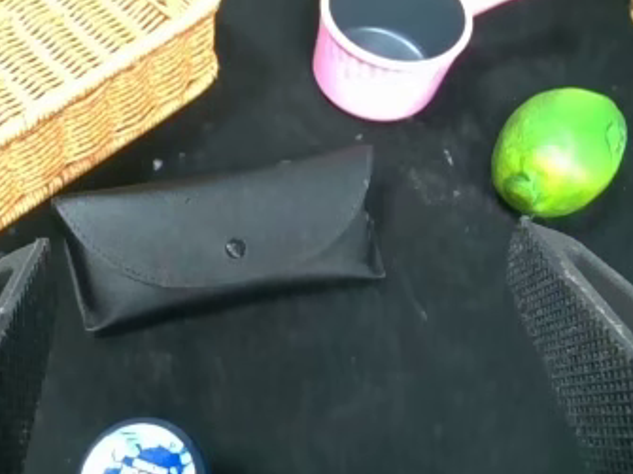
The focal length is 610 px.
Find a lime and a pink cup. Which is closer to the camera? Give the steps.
Lime: pixel (562, 140), depth ~ 31.6 cm
Pink cup: pixel (399, 12), depth ~ 38.9 cm
Depths: 31.6 < 38.9
Answer: lime
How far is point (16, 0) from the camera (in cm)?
40.0
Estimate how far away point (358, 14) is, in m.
0.392
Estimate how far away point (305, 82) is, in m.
0.395
